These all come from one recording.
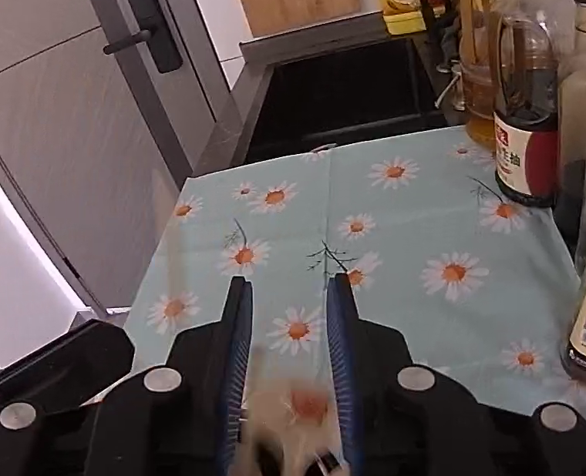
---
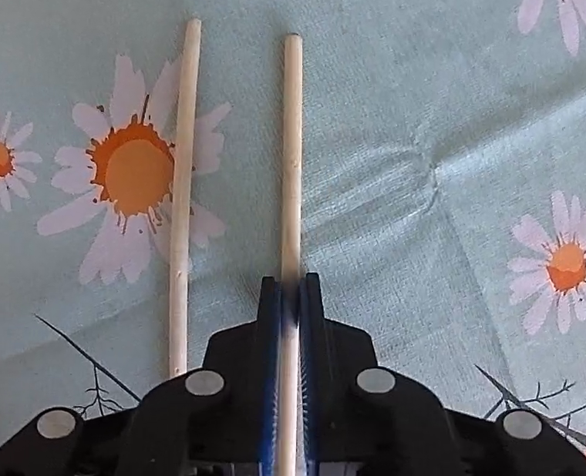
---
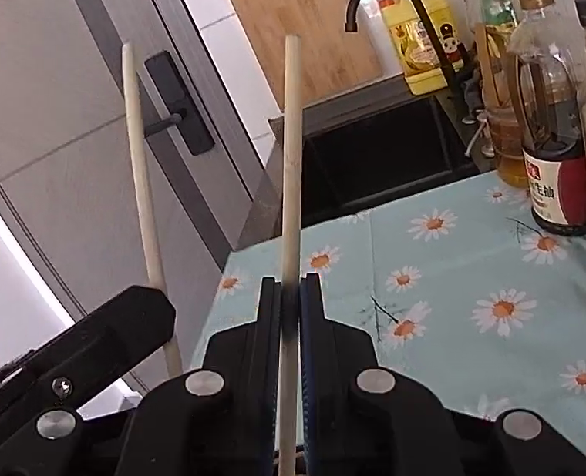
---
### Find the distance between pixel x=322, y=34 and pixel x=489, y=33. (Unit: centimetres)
Approximately 56.9cm

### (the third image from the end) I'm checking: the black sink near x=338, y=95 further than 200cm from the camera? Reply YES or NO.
NO

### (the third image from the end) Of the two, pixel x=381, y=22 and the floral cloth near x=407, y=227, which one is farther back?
Pixel x=381, y=22

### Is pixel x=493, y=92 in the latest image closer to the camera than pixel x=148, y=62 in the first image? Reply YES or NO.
YES

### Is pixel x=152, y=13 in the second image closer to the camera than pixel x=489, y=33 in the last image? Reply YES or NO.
YES

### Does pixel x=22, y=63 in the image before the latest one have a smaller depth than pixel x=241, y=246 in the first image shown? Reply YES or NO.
YES

